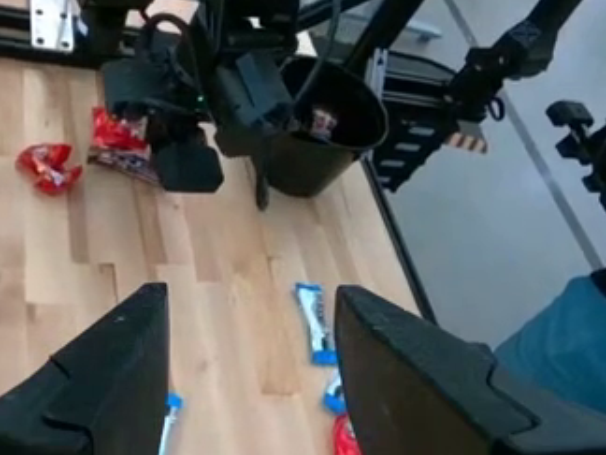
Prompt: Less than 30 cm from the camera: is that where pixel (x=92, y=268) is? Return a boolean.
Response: False

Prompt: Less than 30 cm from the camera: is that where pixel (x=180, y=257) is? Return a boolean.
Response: False

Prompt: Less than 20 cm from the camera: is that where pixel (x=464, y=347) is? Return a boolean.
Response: True

